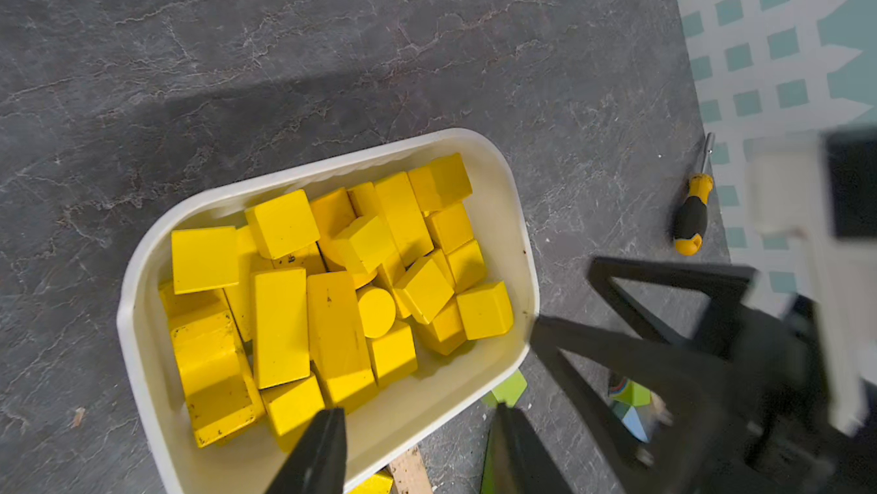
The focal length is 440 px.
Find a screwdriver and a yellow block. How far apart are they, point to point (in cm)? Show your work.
Screwdriver: pixel (690, 216), depth ≈ 52.7 cm
Yellow block: pixel (282, 219), depth ≈ 24.6 cm
Gap across the image ≈ 40.8 cm
Depth gap = 52.7 - 24.6 = 28.1 cm
Straight-line distance = sqrt(gap across the image^2 + depth gap^2) = sqrt(40.8^2 + 28.1^2) = 49.5 cm
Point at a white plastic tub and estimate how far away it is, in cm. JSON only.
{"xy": [217, 479], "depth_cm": 23.1}
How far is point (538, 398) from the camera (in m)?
0.397
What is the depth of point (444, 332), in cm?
31.4
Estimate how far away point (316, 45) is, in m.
0.313
